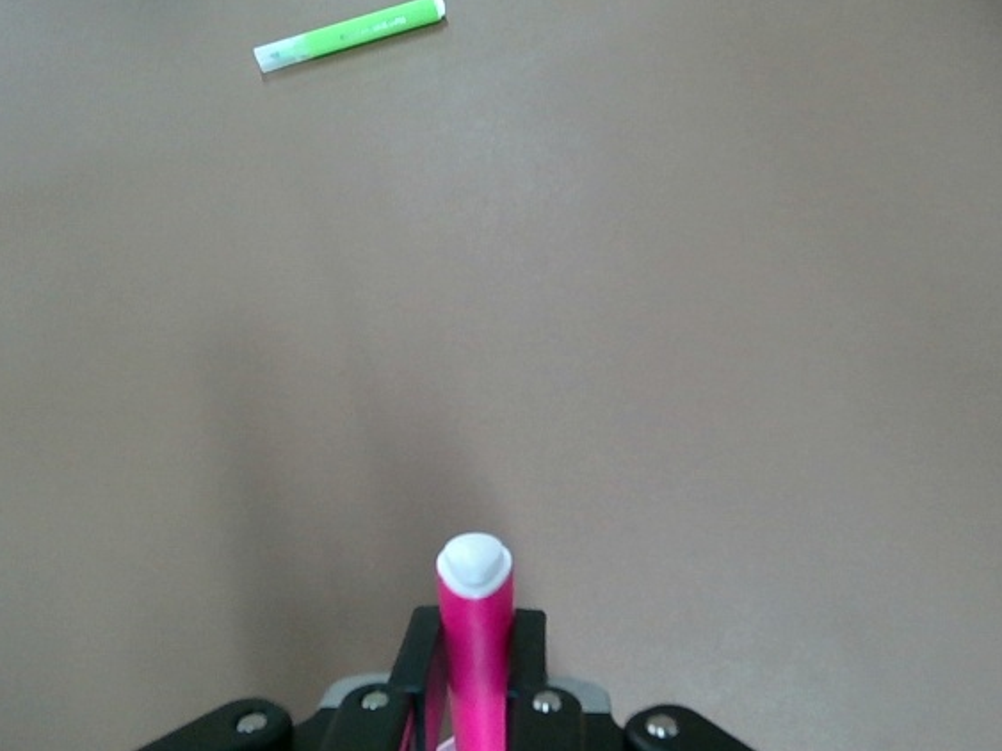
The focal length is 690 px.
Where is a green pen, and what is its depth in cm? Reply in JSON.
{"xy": [426, 11], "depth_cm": 46.0}
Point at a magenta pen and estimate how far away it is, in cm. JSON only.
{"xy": [474, 563], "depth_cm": 14.3}
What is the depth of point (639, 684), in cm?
31.5
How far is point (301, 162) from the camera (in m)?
0.430
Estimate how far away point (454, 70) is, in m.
0.451
